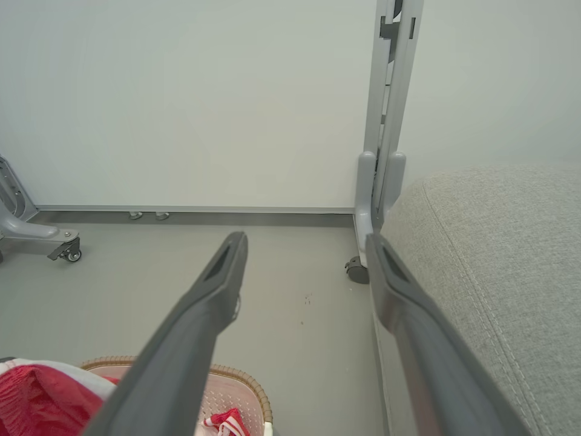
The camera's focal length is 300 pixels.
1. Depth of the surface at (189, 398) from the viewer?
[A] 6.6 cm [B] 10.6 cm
A
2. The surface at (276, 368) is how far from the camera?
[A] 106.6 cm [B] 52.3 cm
B
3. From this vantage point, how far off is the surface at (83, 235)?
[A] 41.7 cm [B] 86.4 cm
B
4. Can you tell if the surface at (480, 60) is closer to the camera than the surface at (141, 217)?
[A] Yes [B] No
A
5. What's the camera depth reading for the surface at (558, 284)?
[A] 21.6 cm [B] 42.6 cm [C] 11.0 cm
A
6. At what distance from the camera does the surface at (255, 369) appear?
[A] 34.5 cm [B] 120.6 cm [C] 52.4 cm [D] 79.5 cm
C
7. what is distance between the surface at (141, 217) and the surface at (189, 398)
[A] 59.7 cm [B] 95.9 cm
B
